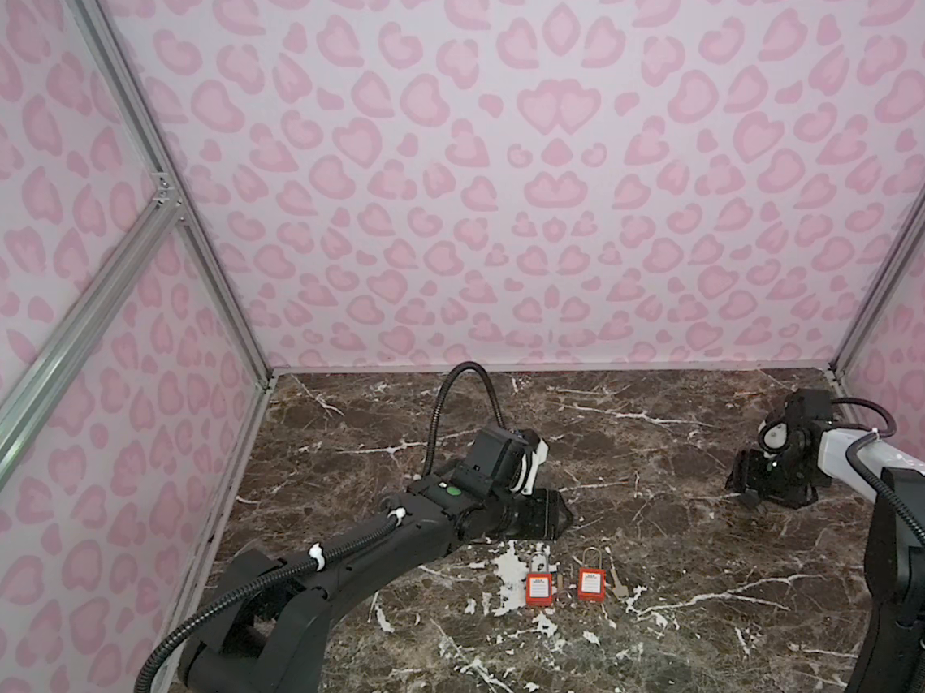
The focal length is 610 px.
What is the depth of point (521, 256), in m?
1.069
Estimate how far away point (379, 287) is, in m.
1.119
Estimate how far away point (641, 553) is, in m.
0.972
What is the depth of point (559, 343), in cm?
122.8
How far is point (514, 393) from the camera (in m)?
1.189
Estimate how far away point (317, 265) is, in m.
1.082
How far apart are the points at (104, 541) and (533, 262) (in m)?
0.783
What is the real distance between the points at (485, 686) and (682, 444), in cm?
54.3
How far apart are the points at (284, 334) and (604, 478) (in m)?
0.685
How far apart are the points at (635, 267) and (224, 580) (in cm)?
85.7
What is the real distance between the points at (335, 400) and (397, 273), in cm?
28.0
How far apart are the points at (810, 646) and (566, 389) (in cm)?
60.2
